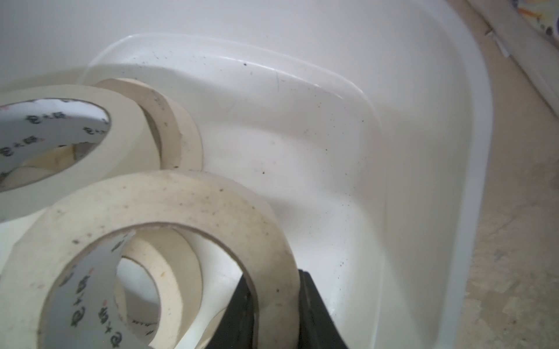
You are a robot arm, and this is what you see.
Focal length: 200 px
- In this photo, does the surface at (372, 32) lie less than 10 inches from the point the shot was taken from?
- yep
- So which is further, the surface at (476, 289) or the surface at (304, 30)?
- the surface at (476, 289)
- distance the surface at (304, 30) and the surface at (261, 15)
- 1.4 inches
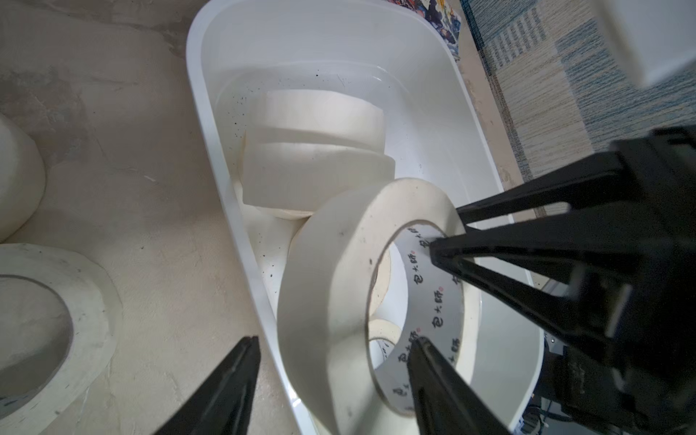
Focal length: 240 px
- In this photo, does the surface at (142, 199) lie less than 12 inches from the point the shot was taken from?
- yep
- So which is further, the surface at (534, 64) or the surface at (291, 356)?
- the surface at (534, 64)
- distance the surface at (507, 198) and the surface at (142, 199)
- 11.1 inches
